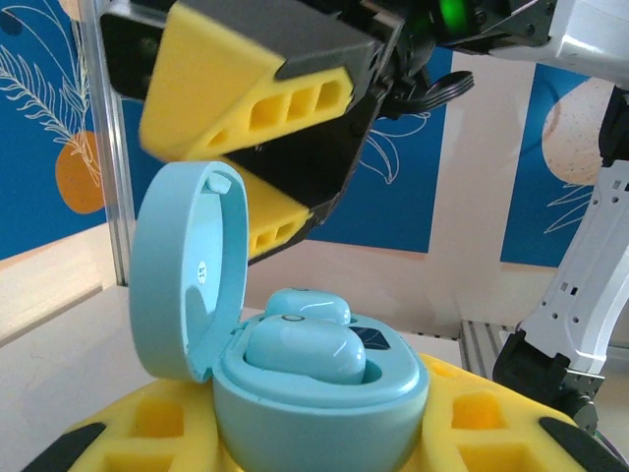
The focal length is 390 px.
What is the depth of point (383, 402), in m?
0.06
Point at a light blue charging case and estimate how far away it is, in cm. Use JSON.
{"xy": [282, 422], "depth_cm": 5.7}
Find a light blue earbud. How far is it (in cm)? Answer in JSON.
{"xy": [319, 349], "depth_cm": 6.6}
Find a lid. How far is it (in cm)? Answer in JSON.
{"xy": [198, 326], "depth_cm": 8.4}
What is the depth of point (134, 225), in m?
0.85
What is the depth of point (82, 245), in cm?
76.8
